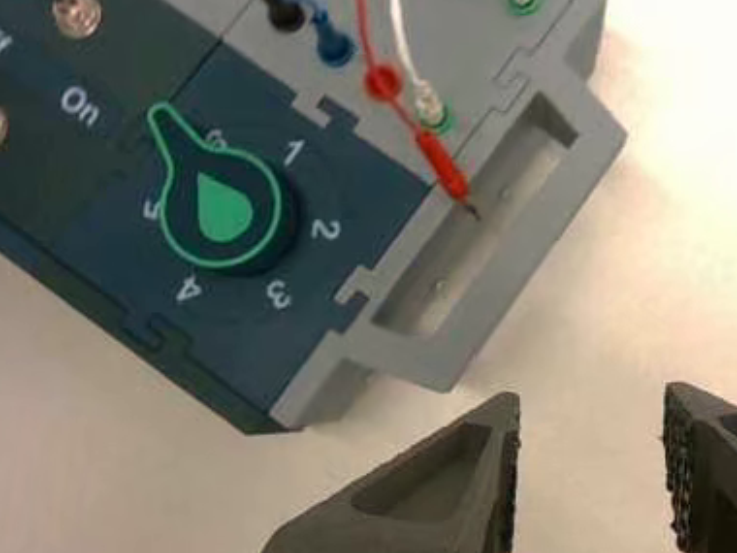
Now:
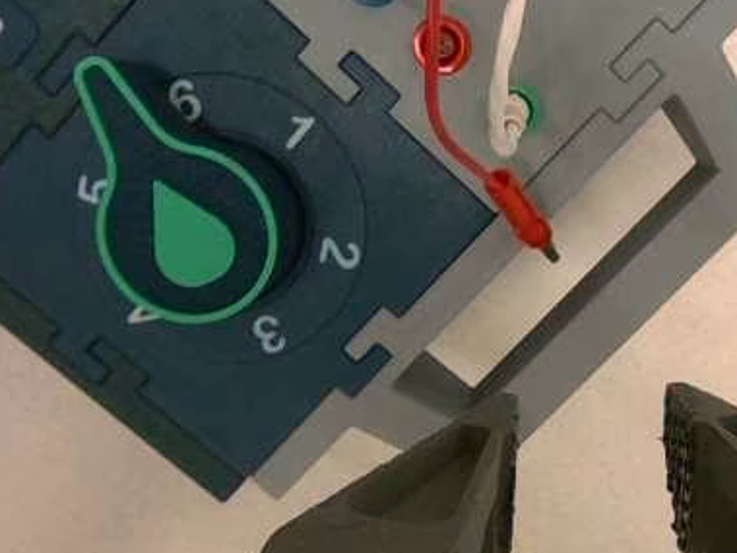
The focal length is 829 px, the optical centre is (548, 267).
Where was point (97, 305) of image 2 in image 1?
[155, 290]
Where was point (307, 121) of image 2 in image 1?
[298, 144]
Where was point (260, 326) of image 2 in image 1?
[272, 289]
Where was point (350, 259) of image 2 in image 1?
[333, 232]
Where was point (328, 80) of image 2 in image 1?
[311, 116]
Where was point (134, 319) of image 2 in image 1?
[182, 296]
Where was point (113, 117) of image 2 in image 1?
[170, 137]
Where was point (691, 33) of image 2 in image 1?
[542, 54]
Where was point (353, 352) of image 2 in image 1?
[340, 299]
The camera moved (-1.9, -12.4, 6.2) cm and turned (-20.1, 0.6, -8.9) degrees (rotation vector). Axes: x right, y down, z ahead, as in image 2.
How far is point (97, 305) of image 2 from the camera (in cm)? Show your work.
Match in image 1: (155, 290)
Lens distortion: small
Corrected for the turn = (155, 290) rotated by (20.1, -0.6, 8.9) degrees = (142, -79)
Shift in y = -79 − 305 = -384 px
Pixels from centre = -79 − 267 = -346 px
Depth = (focal length × move down − pixels from centre × move ahead) / shift = (829 × (-12.4) − (-346) × 6.2) / (-384) = (-10279.6 − (-2145.2)) / (-384) = -8134.4 / (-384) = 21.2 cm
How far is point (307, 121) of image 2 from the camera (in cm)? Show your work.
Match in image 1: (298, 144)
Lens distortion: small
Corrected for the turn = (298, 144) rotated by (20.1, -0.6, 8.9) degrees = (304, -230)
Shift in y = -230 − 121 = -351 px
Pixels from centre = -230 − 267 = -497 px
Depth = (focal length × move down − pixels from centre × move ahead) / shift = (829 × (-12.4) − (-497) × 6.2) / (-351) = (-10279.6 − (-3081.4)) / (-351) = -7198.2 / (-351) = 20.5 cm
